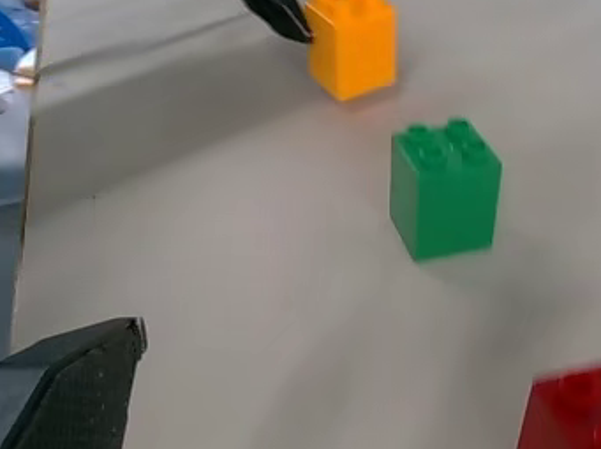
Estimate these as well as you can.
<question>What distance separates the spot at (446, 316) from the camera?</question>
<answer>0.238 metres</answer>
<question>distance from camera to the spot at (170, 159)?</question>
<answer>0.334 metres</answer>
<question>How far is the spot at (254, 154) from me, looking through this camera?</question>
<answer>0.331 metres</answer>
<question>Would the spot at (596, 444) be more than 0.06 metres from the camera in this shot? (yes/no)</question>
<answer>Yes</answer>
